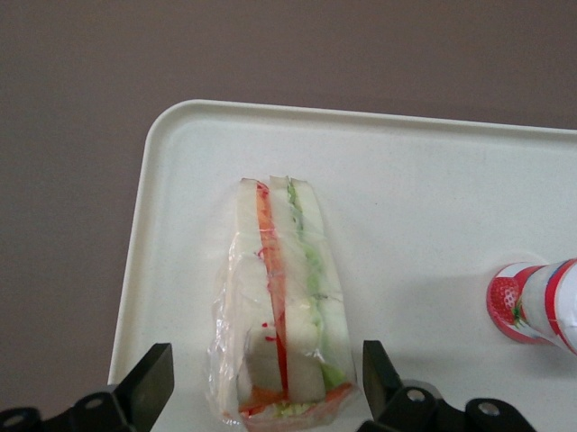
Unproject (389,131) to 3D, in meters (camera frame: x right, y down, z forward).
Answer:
(0.070, -0.063, 0.246)

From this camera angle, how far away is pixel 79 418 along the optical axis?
0.320 feet

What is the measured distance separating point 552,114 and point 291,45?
0.197 m

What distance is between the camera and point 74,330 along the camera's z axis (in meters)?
0.226

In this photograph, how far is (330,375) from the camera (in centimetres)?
12.7

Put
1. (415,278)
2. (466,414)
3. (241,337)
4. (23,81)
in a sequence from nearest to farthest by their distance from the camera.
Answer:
(466,414) < (241,337) < (415,278) < (23,81)

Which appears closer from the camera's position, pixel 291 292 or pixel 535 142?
pixel 291 292

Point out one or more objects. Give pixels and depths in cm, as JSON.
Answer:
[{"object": "sandwich", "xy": [281, 306], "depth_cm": 13.8}]

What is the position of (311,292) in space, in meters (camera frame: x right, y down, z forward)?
(0.009, 0.030, 0.146)

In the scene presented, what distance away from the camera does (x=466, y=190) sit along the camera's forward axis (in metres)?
0.240

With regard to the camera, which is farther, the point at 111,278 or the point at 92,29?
the point at 92,29

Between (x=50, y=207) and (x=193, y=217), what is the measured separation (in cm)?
10.0

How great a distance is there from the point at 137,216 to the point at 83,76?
4.72 inches

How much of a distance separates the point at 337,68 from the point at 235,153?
9.9cm

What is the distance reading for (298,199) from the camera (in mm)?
205

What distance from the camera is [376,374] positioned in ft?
0.392

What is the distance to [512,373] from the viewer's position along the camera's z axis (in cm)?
22.1

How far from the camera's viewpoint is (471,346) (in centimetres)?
22.3
